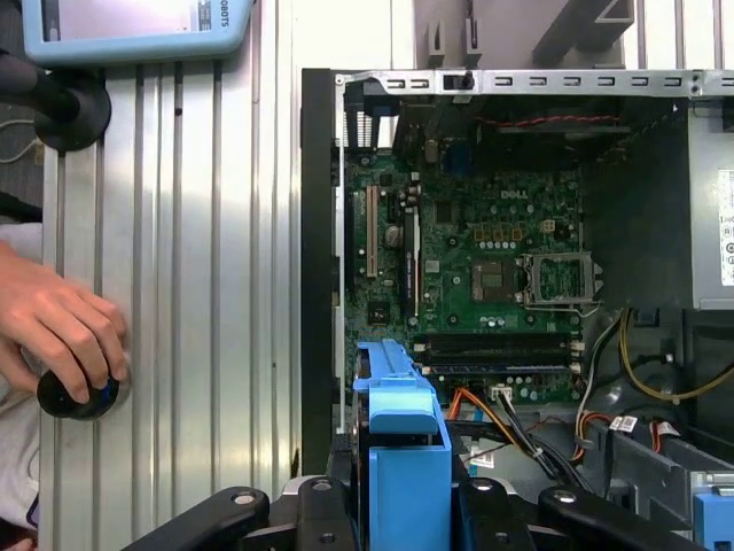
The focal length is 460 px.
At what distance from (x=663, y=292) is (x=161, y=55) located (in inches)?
19.14

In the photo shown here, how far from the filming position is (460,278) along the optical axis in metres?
0.439

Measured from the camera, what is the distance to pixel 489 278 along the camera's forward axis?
0.438 m

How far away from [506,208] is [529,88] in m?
0.166

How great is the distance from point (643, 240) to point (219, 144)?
0.398 metres

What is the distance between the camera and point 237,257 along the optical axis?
46.0 centimetres

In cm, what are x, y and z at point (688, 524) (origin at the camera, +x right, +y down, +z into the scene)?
(21.1, 15.8, 29.3)

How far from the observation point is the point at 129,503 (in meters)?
0.450

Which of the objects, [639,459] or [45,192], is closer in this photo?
[639,459]

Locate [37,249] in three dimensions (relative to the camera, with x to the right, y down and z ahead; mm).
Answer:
(-483, -46, 665)

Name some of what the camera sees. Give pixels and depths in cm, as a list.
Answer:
- small black knob (62, 401): 39.9 cm

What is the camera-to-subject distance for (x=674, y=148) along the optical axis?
315 millimetres

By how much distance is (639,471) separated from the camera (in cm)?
34.2

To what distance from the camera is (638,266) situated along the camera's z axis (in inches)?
14.11

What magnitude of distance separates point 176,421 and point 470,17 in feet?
1.621

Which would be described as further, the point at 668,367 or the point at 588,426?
the point at 668,367

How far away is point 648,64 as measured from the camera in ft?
1.534
